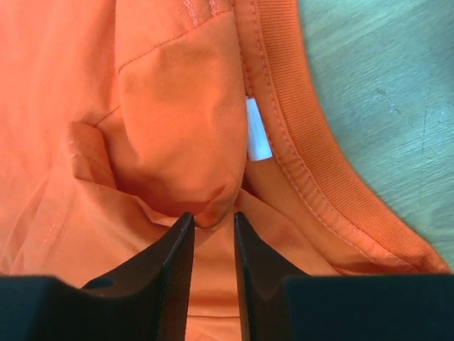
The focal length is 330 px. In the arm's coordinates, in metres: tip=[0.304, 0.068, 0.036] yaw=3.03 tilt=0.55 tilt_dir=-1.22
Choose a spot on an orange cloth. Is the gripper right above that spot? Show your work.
Orange cloth: at (102, 85)
Going straight down, the gripper lands at: (214, 217)
Offset right in the picture ≈ -0.054 m
Offset up in the picture ≈ 0.056 m
Picture right, in the arm's axes = (cos(yaw), sin(yaw)) = (cos(3.03), sin(3.03)) = (-0.994, 0.111)
Picture up, in the arm's axes = (-sin(yaw), cos(yaw)) = (-0.111, -0.994)
Move = offset right · picture right + offset up · picture up = -0.054 · (-0.994, 0.111) + 0.056 · (-0.111, -0.994) = (0.047, -0.062) m
Goal = tip + move = (0.304, 0.068) + (0.047, -0.062) = (0.351, 0.006) m
Length of the move = √(0.047² + (-0.062)²) = 0.078 m
Lined up (within 0.02 m)? 0.078 ≥ 0.02, so no
